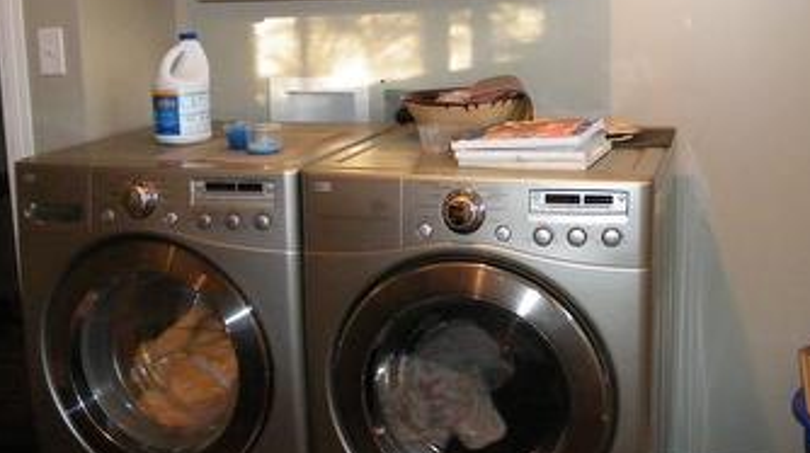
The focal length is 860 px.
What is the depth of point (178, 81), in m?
1.990
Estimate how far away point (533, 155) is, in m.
1.608
